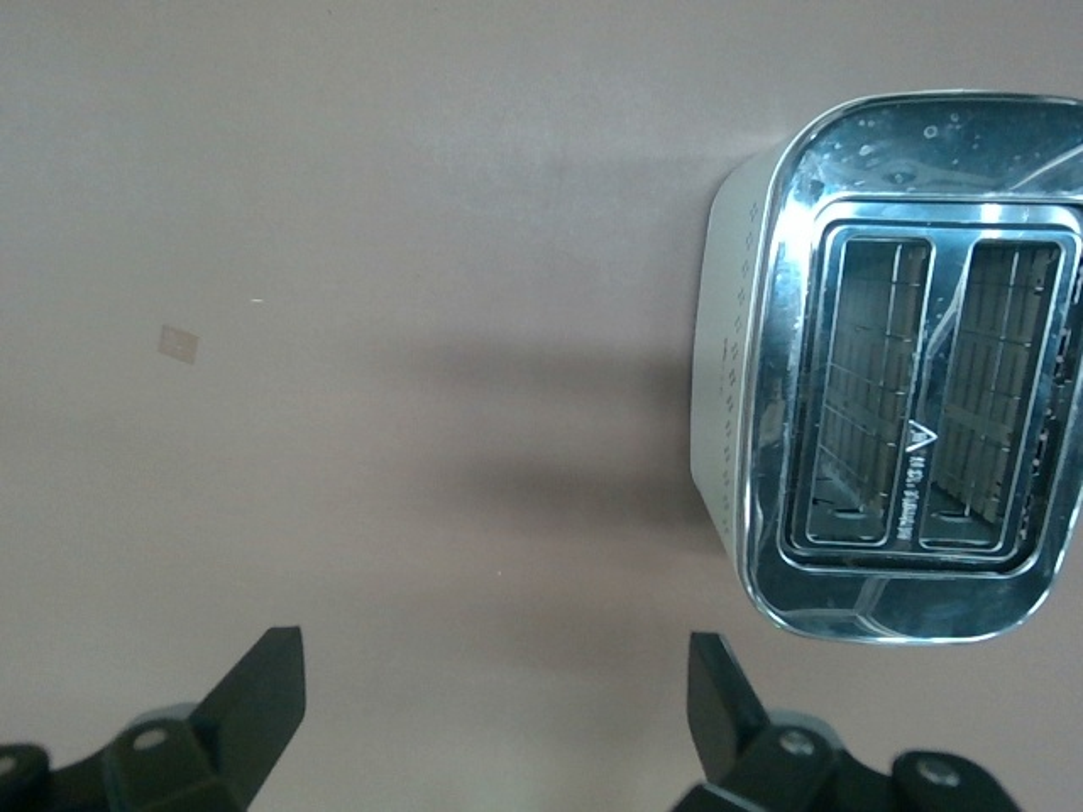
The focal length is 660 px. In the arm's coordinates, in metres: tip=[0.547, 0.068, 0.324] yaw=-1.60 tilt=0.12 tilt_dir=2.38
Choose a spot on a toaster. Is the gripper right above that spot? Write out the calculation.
Toaster: at (889, 466)
Where the gripper would land: (562, 398)
Offset right in the picture ~ 0.159 m
Offset up in the picture ~ 0.003 m
Picture right, in the arm's axes = (cos(yaw), sin(yaw)) = (cos(-1.60), sin(-1.60)) = (-0.029, -1.000)
Picture up, in the arm's axes = (-sin(yaw), cos(yaw)) = (1.000, -0.029)
Move = offset right * picture right + offset up * picture up = 0.159 * (-0.029, -1.000) + 0.003 * (1.000, -0.029) = (-0.002, -0.159) m
New position = tip + move = (0.547, 0.068) + (-0.002, -0.159) = (0.545, -0.091) m
Length of the move = sqrt((-0.002)**2 + (-0.159)**2) = 0.159 m
Lined up (within 0.02 m)? 0.159 >= 0.02, so no
